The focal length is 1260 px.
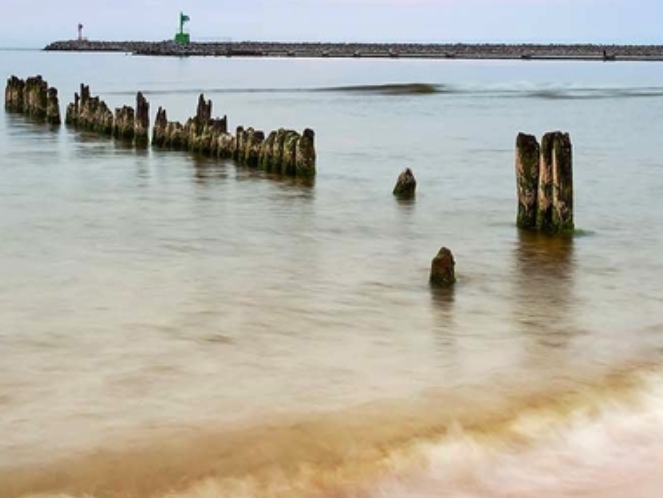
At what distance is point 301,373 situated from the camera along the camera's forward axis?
9575mm

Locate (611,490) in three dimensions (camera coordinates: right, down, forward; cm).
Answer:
(151, 130, 688)

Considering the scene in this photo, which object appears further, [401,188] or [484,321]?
[401,188]

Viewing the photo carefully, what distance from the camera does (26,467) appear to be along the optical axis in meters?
7.33

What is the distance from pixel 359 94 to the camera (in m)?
59.8

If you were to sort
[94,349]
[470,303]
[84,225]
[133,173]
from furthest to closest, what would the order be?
[133,173] → [84,225] → [470,303] → [94,349]

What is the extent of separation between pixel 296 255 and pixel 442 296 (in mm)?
3107

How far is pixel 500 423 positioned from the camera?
8200 mm

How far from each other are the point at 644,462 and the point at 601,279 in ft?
20.8

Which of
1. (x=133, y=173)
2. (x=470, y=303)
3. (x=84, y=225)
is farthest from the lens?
(x=133, y=173)

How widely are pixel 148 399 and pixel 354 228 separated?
28.8 ft

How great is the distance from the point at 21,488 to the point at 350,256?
831 centimetres

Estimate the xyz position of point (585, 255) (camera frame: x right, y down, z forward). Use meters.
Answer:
(3.05, 0.07, 15.17)

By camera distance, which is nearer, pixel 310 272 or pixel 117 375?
pixel 117 375

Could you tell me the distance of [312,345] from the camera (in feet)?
34.5

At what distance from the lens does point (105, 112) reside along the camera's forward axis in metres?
33.4

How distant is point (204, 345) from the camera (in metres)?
10.5

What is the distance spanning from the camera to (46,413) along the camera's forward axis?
8.45 meters

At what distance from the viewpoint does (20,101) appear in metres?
43.6

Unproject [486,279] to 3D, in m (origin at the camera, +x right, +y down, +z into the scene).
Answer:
(1.65, 0.32, 13.44)

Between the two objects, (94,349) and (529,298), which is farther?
(529,298)

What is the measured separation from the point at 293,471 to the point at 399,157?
21562 millimetres

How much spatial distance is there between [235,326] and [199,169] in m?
13.9
